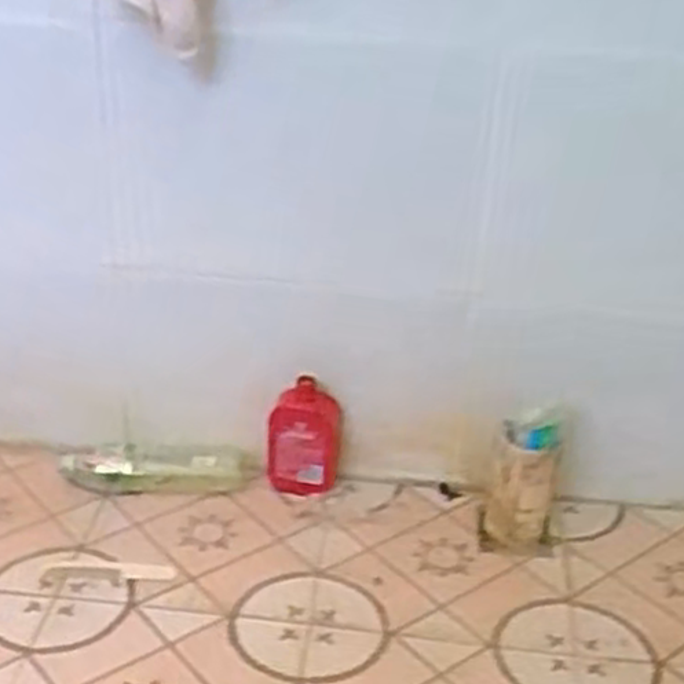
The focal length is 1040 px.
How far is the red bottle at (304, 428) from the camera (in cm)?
135.1
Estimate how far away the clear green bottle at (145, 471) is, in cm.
137.6
